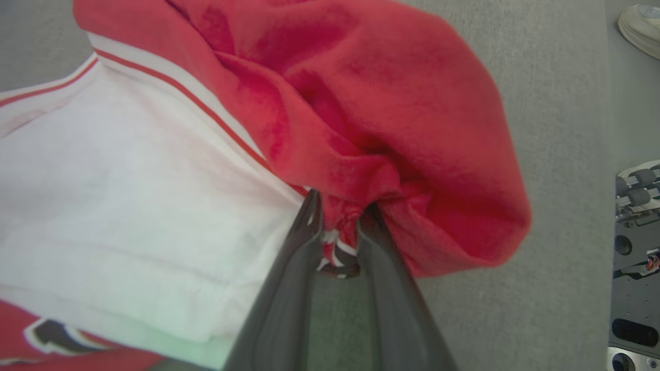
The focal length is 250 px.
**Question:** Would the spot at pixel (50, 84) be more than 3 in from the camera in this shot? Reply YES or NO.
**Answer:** YES

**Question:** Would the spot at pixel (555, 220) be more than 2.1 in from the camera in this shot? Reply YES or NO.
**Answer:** YES

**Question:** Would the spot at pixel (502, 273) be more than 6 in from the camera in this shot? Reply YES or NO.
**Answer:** NO

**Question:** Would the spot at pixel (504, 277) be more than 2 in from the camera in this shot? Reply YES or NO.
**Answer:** YES

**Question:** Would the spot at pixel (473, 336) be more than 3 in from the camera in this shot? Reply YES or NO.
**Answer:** YES

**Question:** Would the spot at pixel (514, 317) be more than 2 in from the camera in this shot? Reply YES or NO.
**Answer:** YES

